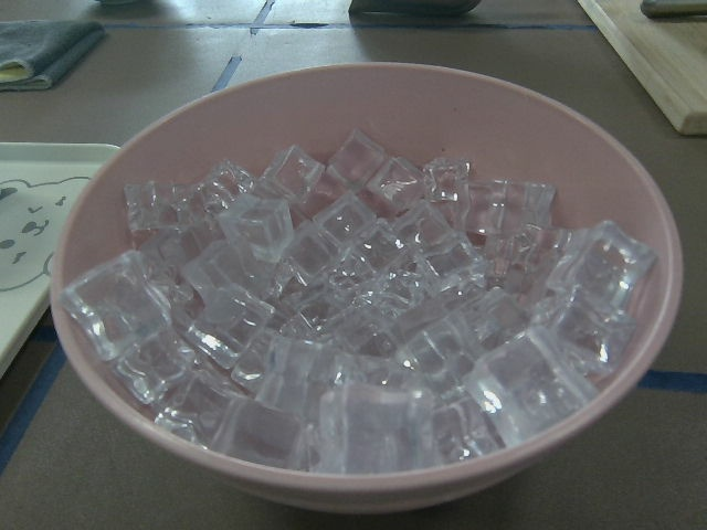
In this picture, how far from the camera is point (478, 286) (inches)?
8.1 in.

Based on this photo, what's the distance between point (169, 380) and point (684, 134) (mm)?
380 mm.

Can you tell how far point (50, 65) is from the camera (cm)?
46.1 cm.

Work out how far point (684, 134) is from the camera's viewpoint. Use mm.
363 mm.

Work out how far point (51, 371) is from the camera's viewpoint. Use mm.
247 mm.

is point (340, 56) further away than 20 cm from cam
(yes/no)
Yes.

